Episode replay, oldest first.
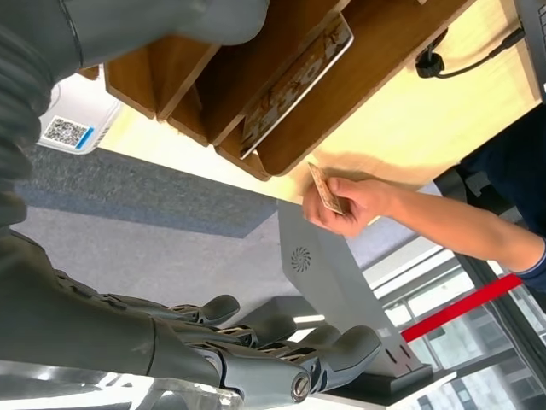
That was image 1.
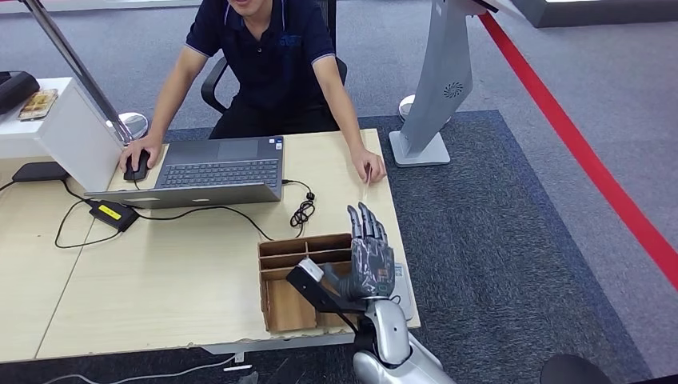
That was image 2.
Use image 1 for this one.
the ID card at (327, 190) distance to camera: 41.2 cm
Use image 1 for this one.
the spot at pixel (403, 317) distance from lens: 321.3 cm
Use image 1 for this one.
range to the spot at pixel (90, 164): 136.8 cm
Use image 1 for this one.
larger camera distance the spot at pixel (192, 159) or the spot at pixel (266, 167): The spot at pixel (192, 159)
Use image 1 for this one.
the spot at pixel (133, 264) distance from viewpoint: 215.0 cm
